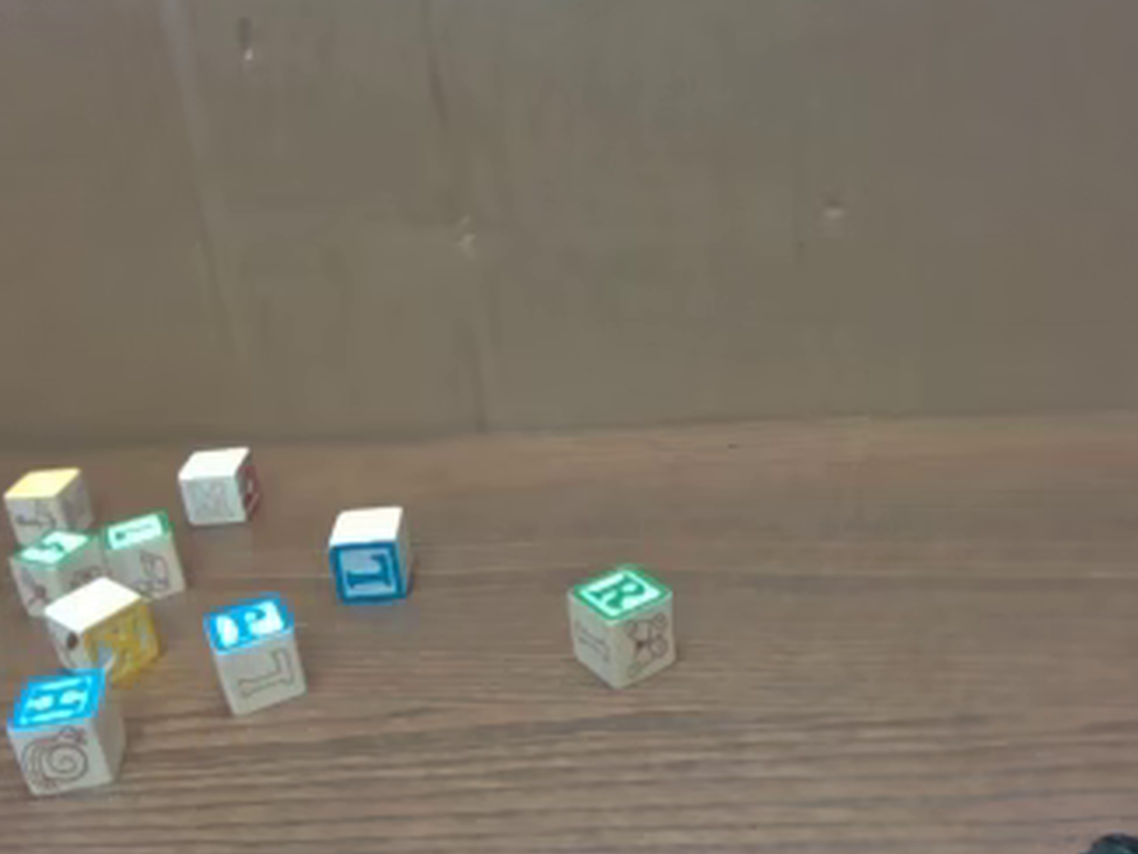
**Question:** Suppose the green-faced cube located at <621, 603> gets towed away from the blue-faced cube located at <68, 736>. Which side of the green-faced cube located at <621, 603> is at the back, right or left?
**Answer:** left

**Question:** If the image were flipped top-to-bottom, would the blue-faced cube located at <68, 736> lie to the right or left of the green-faced cube located at <621, 603>?
**Answer:** left

**Question:** If this photo were flipped upside down, would the blue-faced cube located at <68, 736> appear below the green-faced cube located at <621, 603>?
**Answer:** no

